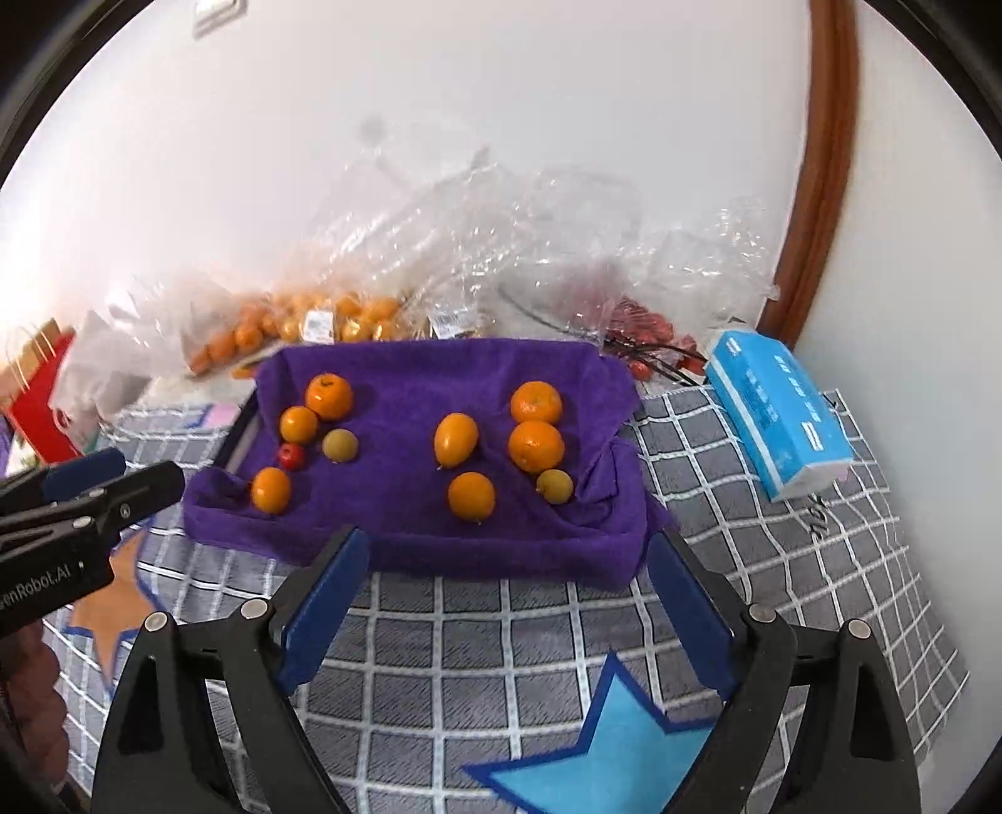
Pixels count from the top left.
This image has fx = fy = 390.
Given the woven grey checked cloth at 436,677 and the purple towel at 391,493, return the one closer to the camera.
woven grey checked cloth
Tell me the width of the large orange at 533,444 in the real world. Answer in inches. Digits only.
1.6
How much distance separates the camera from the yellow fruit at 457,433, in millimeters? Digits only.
282
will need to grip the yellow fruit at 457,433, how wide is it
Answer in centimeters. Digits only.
3.2
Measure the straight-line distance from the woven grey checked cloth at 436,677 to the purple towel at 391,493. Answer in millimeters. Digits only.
137
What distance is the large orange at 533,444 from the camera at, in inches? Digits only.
10.6
